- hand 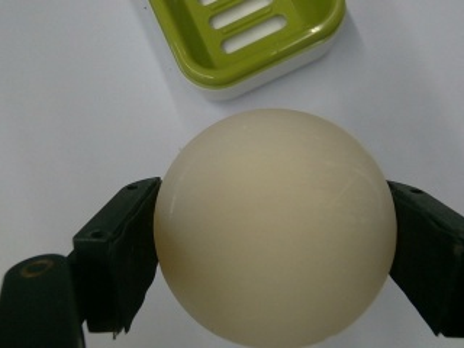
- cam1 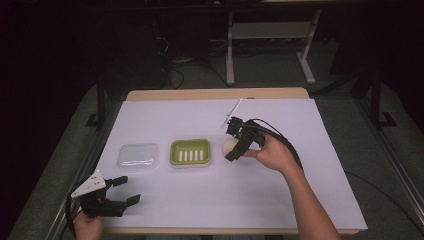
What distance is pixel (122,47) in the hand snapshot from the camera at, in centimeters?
20.7 cm
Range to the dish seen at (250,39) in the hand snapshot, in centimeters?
18.8 cm
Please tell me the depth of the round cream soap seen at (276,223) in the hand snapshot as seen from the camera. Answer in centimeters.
7.5 cm
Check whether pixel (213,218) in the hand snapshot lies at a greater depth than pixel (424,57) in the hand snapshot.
No
